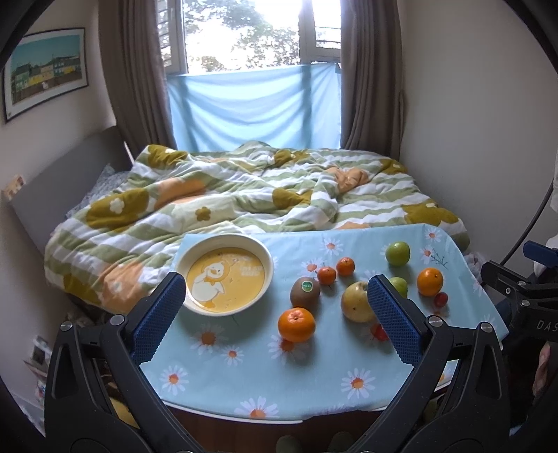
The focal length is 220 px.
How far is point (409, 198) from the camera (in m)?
0.844
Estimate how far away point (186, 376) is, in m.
0.246
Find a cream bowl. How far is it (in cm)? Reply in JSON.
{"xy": [239, 241], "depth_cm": 46.4}
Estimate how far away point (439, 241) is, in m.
0.439
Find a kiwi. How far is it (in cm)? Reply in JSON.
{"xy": [305, 291], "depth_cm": 34.3}
